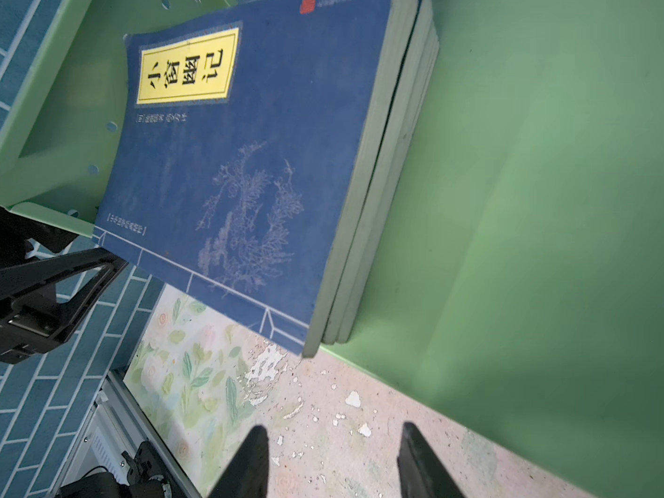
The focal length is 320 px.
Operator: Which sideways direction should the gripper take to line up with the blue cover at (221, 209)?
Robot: left
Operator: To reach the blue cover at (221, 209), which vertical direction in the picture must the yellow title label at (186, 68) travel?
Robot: down
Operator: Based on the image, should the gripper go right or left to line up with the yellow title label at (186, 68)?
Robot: left
